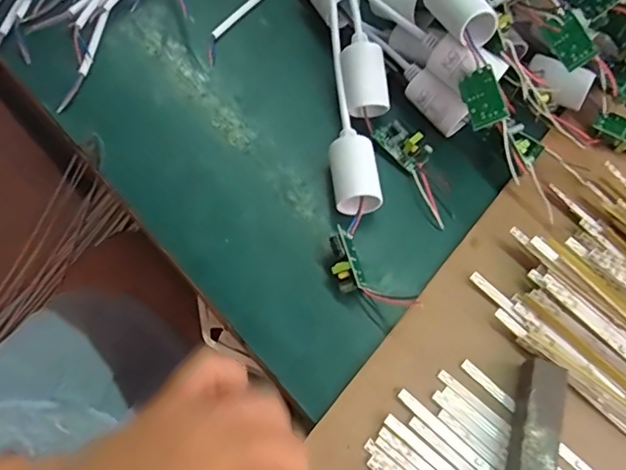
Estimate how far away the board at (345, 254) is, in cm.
30.7
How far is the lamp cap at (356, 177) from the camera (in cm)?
33.0
